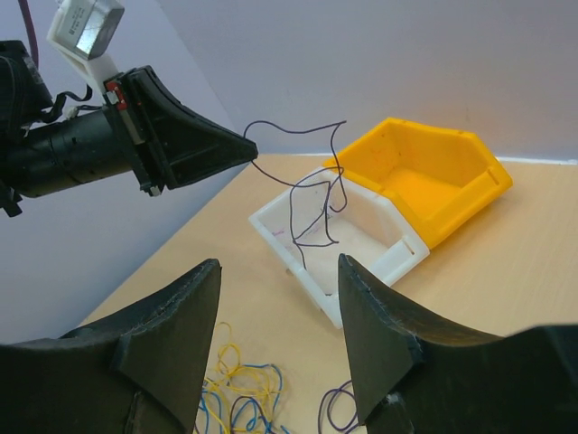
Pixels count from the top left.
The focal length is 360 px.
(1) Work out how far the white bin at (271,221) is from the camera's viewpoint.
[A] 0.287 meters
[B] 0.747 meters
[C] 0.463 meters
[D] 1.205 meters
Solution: C
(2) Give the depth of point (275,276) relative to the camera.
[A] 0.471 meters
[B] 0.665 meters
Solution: A
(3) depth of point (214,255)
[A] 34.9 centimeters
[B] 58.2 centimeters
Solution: B
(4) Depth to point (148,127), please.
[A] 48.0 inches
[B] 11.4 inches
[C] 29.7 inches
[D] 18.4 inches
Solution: B
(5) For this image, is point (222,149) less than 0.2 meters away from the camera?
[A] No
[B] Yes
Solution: A
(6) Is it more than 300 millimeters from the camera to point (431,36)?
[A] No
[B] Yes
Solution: B
